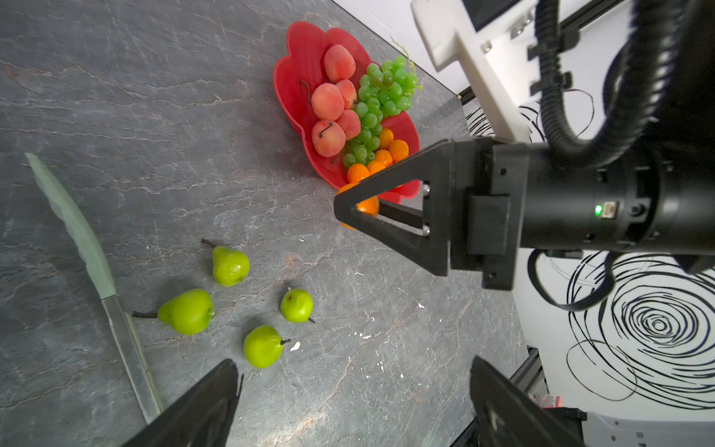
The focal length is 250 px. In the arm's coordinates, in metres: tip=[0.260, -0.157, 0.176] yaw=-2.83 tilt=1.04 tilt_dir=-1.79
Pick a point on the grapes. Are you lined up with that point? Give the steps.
Grapes: at (381, 92)
Where the gripper would land if lowered vertically: (226, 347)
Gap right in the picture ≈ 0.148 m
Gap up in the picture ≈ 0.326 m
Picture right, in the arm's axes = (cos(yaw), sin(yaw)) = (cos(-2.83), sin(-2.83)) = (-0.952, -0.307)
Picture up, in the arm's axes = (-sin(yaw), cos(yaw)) = (0.307, -0.952)
Move = gap right * picture right + gap up * picture up = 0.148 * (-0.952, -0.307) + 0.326 * (0.307, -0.952) = (-0.041, -0.356) m
New position = tip + move = (0.260, -0.157) + (-0.041, -0.356) = (0.219, -0.513) m
Length of the move = sqrt((-0.041)^2 + (-0.356)^2) = 0.358 m
Lined up (within 0.02 m)? 0.358 >= 0.02, so no
